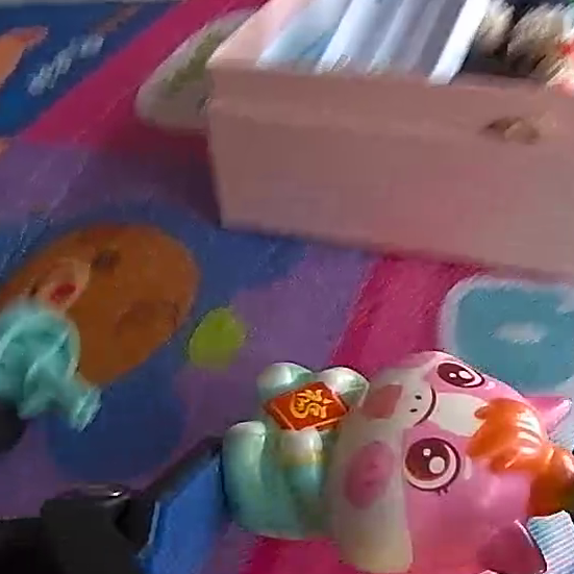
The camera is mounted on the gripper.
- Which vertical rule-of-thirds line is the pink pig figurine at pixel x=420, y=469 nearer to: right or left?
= right
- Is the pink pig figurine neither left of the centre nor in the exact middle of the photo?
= yes
